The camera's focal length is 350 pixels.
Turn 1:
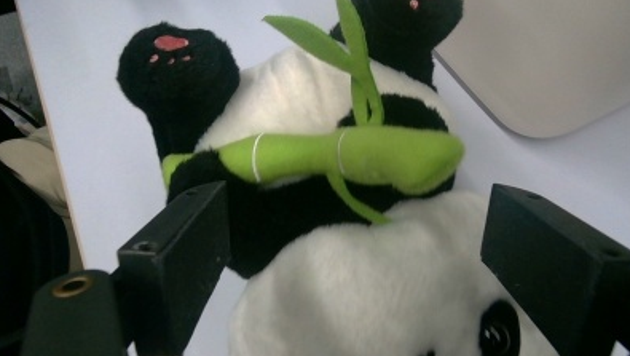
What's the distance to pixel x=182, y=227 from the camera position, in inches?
2.8
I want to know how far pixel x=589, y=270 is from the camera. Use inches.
2.4
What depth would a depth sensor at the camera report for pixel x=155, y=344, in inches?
2.6
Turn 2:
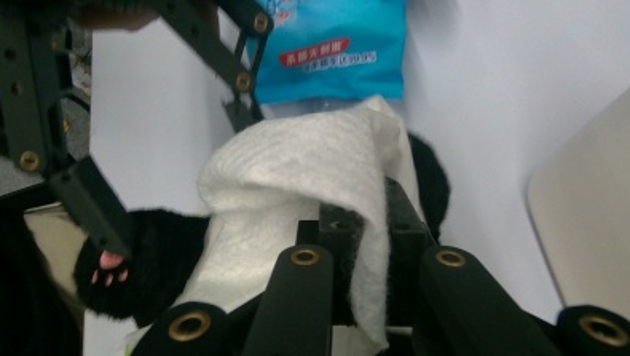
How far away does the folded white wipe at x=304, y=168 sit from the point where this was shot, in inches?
3.2
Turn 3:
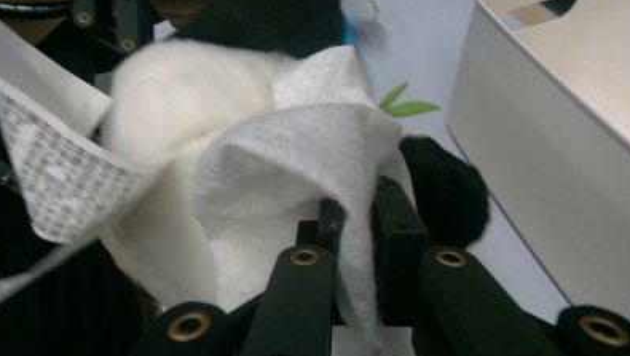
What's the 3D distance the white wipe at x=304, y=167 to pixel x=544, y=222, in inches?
9.8
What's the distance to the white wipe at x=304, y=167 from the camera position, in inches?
3.1
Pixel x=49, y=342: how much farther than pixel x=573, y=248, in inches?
3.3
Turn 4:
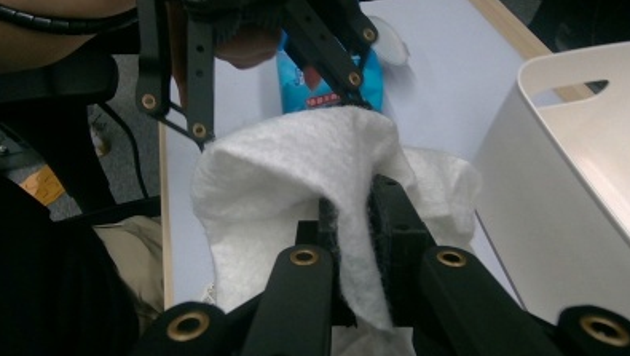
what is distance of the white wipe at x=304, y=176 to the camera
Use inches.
3.2
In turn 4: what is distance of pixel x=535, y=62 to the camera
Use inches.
10.6
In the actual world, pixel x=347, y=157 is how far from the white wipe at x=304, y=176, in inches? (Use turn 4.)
0.5
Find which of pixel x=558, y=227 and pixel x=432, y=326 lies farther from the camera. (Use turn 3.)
pixel x=558, y=227
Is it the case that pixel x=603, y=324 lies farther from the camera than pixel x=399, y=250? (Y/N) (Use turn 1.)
N
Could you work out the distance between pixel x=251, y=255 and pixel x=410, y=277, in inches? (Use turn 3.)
1.8
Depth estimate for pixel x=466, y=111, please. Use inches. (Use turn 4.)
17.3
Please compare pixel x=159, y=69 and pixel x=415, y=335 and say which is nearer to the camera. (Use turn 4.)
pixel x=415, y=335
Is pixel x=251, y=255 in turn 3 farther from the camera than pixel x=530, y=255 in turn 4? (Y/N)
N
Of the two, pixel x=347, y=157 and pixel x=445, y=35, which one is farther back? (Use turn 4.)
pixel x=445, y=35
